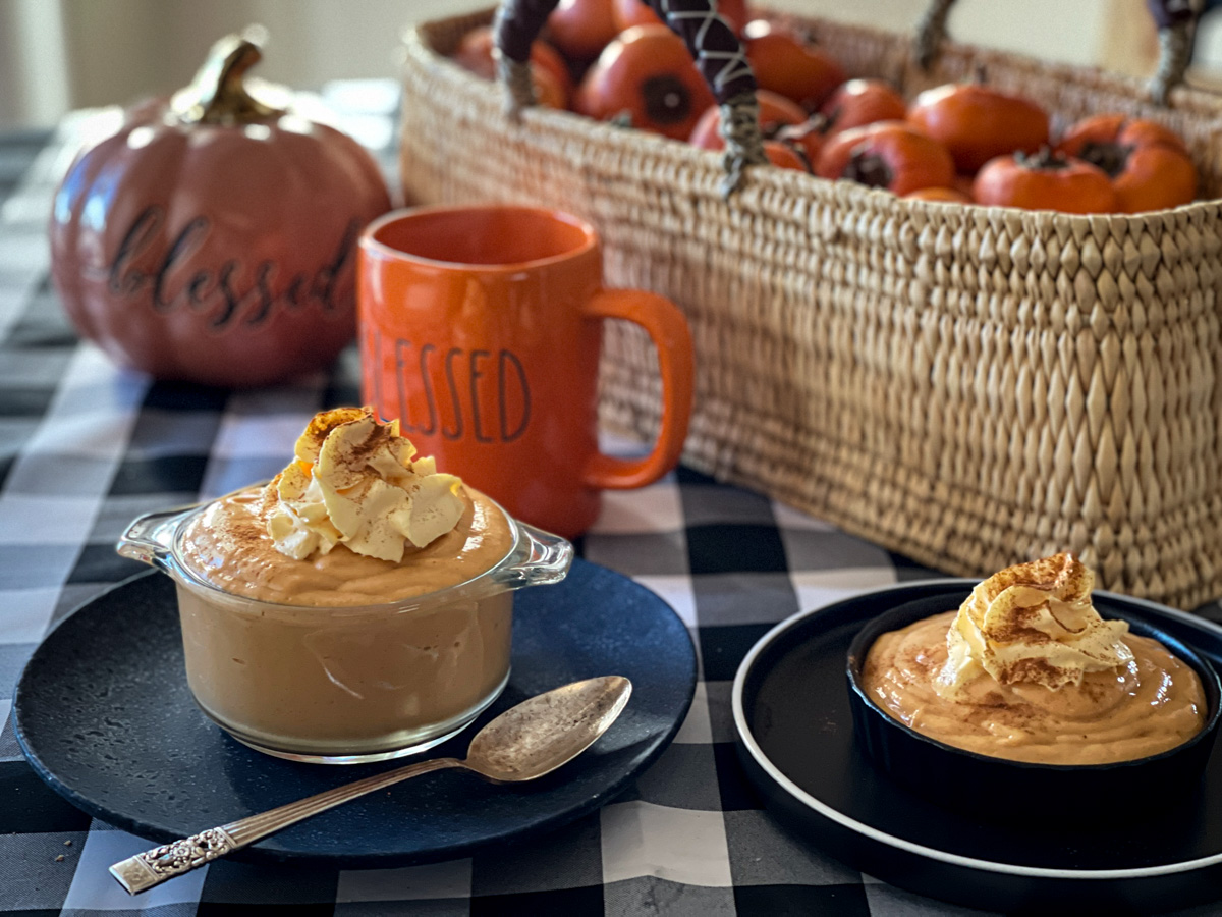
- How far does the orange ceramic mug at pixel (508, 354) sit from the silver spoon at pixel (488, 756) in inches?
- 7.2 inches or so.
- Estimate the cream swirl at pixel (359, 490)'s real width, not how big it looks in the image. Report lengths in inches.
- Best guess: 2.3 inches.
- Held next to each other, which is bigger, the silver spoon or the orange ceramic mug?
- The silver spoon, at its longest.
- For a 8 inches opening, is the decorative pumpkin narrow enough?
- yes
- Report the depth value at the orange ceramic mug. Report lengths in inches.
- The orange ceramic mug sits about 27.9 inches away.
